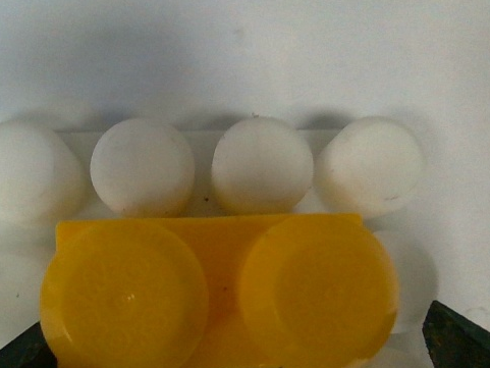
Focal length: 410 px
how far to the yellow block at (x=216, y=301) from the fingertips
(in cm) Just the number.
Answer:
2.4
